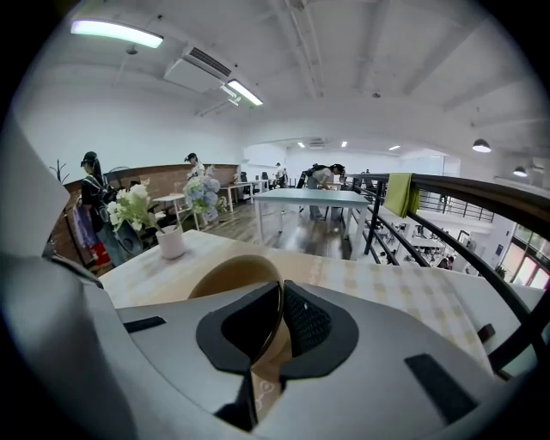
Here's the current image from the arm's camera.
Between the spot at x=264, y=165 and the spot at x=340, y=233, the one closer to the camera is the spot at x=340, y=233.
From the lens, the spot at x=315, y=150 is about 14.3 ft away.
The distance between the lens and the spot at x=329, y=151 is 13.7 ft.
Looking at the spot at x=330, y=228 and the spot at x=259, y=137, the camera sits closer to the spot at x=330, y=228.
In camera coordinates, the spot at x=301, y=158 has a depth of 15.4 ft.
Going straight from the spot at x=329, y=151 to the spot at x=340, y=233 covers 11.4 ft.
